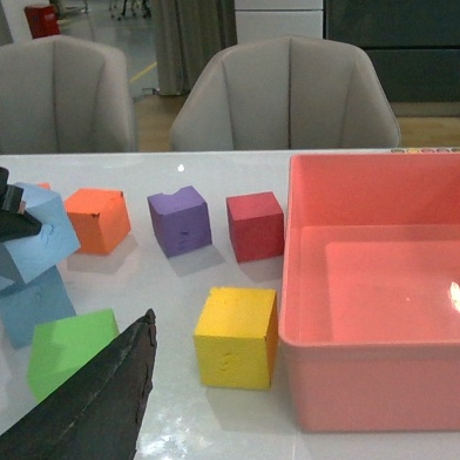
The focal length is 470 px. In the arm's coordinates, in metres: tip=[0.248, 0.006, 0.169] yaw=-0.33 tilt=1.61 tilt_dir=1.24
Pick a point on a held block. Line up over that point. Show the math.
Held block: pixel (49, 239)
Spot straight below the gripper: below the picture
Gap right in the picture: about -0.237 m
Gap up in the picture: about 0.290 m
Picture right, in the arm's axes = (cos(yaw), sin(yaw)) = (cos(-0.33), sin(-0.33)) = (0.946, -0.324)
Picture up, in the arm's axes = (-sin(yaw), cos(yaw)) = (0.324, 0.946)
Move = gap right * picture right + gap up * picture up = -0.237 * (0.946, -0.324) + 0.290 * (0.324, 0.946) = (-0.130, 0.351) m
Goal = tip + move = (0.248, 0.006) + (-0.130, 0.351) = (0.118, 0.357) m
Length of the move = sqrt((-0.130)^2 + 0.351^2) = 0.374 m
Lined up to begin with (within 0.02 m)? 0.374 >= 0.02, so no
